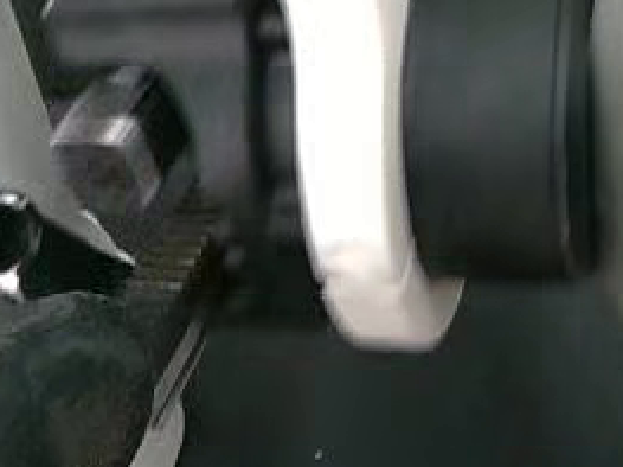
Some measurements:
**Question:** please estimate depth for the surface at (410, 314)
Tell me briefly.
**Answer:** The depth is 11.6 centimetres.

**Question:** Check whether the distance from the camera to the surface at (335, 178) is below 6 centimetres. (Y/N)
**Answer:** N

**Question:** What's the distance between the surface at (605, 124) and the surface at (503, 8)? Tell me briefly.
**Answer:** They're about 1.6 centimetres apart.

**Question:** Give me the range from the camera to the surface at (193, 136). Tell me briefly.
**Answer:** Close to 11.6 centimetres.

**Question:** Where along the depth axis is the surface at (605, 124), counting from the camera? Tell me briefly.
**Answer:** It's 10.0 centimetres away.

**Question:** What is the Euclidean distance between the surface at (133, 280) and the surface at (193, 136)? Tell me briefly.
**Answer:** I get 1.9 centimetres.

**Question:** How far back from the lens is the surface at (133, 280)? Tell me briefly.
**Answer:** Maybe 11.6 centimetres.

